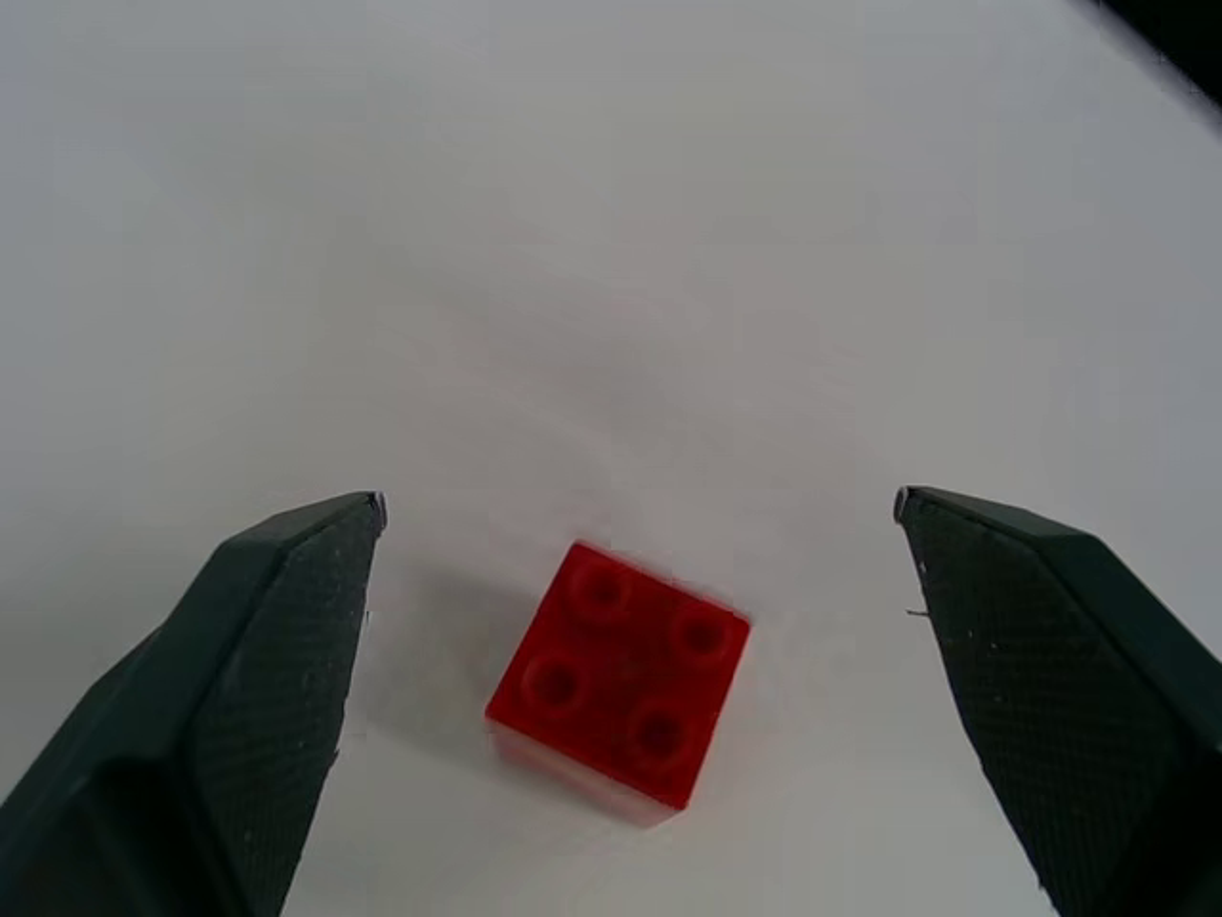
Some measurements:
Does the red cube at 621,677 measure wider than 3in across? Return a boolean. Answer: false
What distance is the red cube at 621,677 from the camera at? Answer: 11.4cm
